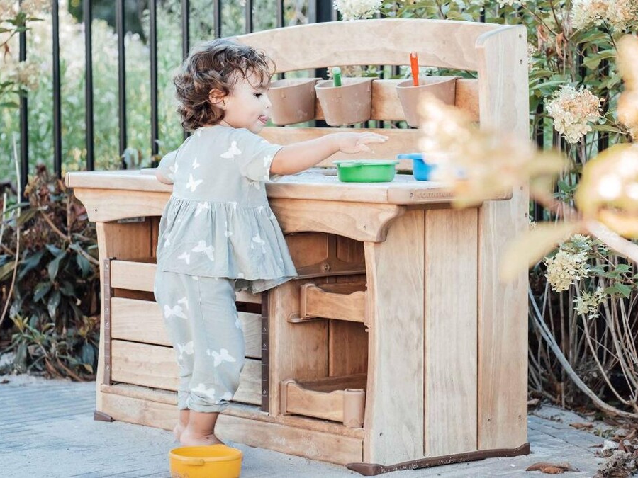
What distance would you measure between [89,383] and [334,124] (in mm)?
1465

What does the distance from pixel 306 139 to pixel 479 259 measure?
0.82 meters

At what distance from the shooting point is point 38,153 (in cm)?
610

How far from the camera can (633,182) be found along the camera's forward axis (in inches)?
46.7

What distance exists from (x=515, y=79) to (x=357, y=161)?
526mm

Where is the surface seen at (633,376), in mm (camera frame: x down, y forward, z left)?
(434, 3414, -991)

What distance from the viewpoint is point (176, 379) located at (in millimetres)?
3401

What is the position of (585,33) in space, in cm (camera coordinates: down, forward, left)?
(-63, 332, -81)

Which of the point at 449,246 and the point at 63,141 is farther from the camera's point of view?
the point at 63,141

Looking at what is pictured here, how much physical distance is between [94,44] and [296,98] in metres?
5.58

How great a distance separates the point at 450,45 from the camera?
313 centimetres

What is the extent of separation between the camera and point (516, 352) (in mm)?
3079

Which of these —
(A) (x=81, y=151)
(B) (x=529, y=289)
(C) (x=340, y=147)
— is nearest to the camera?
(C) (x=340, y=147)

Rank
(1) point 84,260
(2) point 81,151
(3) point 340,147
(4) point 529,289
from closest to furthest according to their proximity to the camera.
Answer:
(3) point 340,147
(4) point 529,289
(1) point 84,260
(2) point 81,151

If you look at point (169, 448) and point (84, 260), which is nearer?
point (169, 448)

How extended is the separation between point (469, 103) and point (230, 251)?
84cm

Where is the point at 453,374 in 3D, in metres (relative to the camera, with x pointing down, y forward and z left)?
(0.37, 2.97, -0.37)

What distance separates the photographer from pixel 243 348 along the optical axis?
302cm

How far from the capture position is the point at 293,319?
120 inches

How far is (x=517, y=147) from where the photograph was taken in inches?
41.1

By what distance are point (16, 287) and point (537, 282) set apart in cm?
208

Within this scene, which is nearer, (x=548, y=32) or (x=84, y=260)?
(x=548, y=32)

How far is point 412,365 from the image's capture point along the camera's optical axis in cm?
289
